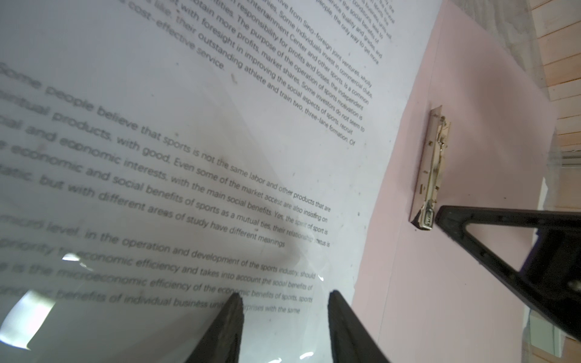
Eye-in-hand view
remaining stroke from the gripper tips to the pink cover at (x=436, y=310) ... 5.8 centimetres
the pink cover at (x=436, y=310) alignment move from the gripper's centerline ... right by 14.4 centimetres, then down by 9.3 centimetres
